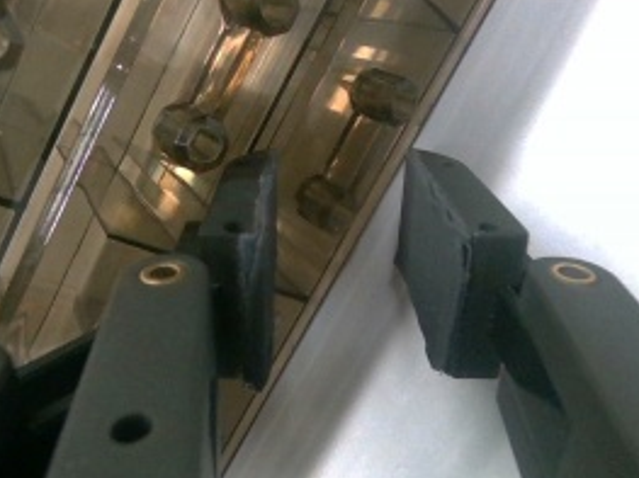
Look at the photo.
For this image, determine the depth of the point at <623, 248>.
0.086 m from the camera.
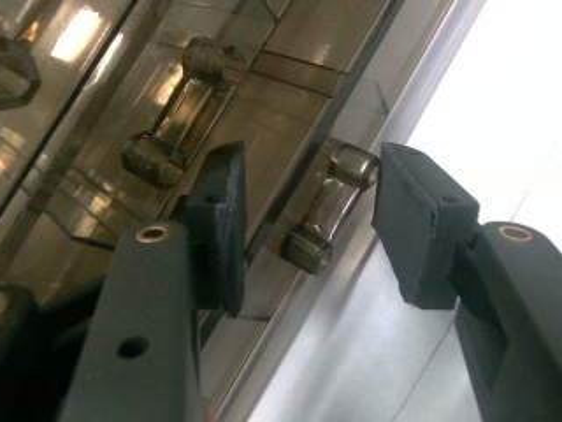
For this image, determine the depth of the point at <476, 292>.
0.065 m from the camera.
